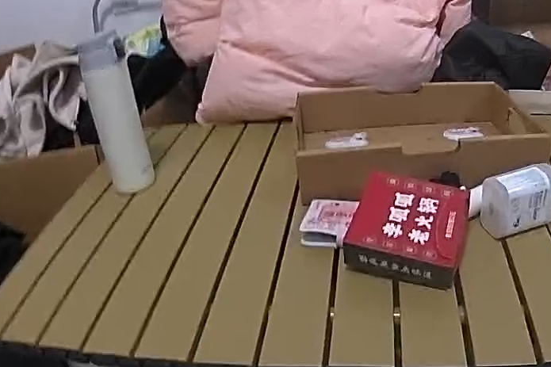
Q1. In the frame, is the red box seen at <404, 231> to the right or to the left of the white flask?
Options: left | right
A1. right

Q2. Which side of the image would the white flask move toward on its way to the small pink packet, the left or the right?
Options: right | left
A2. right

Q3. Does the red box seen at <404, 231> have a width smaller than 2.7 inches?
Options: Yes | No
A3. No

